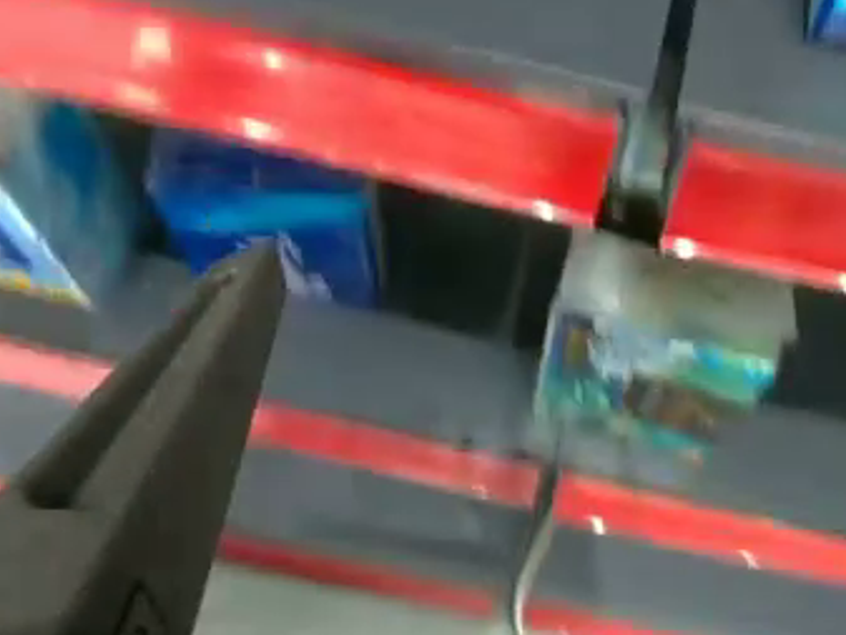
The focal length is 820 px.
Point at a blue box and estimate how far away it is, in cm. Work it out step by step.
Location: (239, 197)
Edge pixels: (150, 192), (373, 241)
Size in the image = √((373 − 150)² + (241 − 192)²) = 228 px
Real size ≈ 15.6 cm
Depth = focal length × real size / size in the image = 820 × 15.6 / 228 = 56.1 cm
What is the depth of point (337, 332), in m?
0.68
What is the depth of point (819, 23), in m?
0.28
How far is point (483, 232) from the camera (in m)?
0.74
